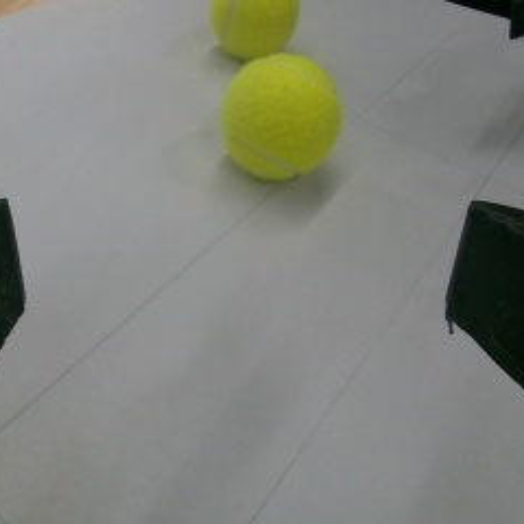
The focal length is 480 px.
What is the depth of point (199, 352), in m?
0.20
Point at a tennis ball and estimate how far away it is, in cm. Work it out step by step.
Pixel: (280, 105)
Edges: (280, 55), (280, 180)
Span in pixels = 180 - 55 = 125 px
True span ≈ 6.3 cm
Depth = focal length × true span / span in pixels = 480 × 6.3 / 125 = 24.2 cm
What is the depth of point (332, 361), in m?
0.20
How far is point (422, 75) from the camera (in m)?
0.37
